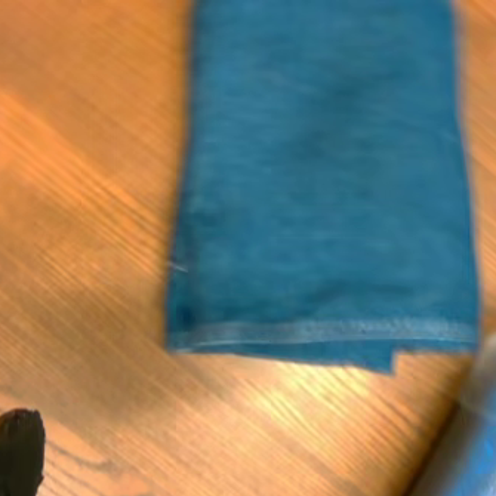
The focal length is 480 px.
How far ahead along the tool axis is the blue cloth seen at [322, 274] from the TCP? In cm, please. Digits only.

21.4

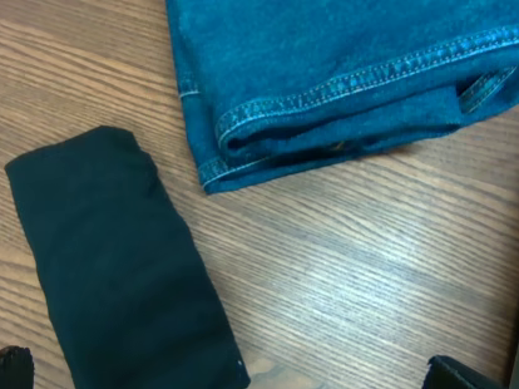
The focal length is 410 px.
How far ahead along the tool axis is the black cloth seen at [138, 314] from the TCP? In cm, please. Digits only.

12.2

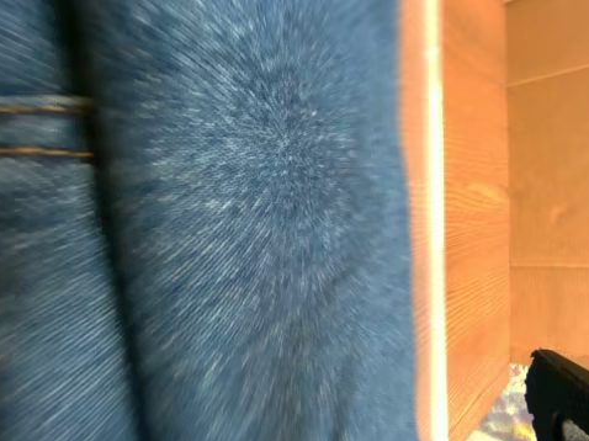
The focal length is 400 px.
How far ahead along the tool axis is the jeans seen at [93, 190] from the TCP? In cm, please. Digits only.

12.3

